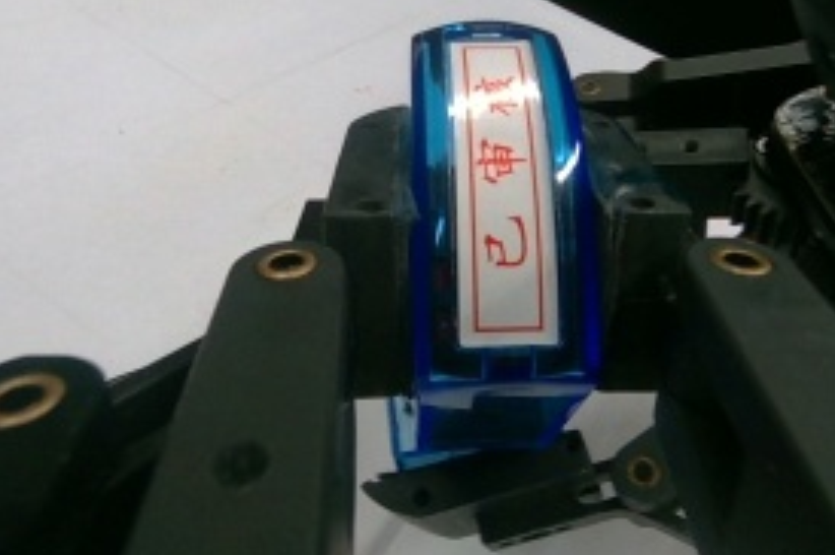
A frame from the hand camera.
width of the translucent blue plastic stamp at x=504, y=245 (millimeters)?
Approximately 24 millimeters.
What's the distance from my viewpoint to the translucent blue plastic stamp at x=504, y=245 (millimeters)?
Roughly 87 millimeters.
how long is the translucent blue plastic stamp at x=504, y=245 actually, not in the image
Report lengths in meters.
It comes to about 0.067 meters.
